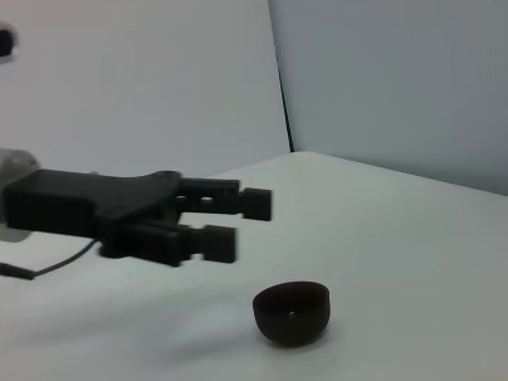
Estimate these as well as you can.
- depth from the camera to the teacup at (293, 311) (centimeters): 50.7
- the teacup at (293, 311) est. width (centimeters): 4.9
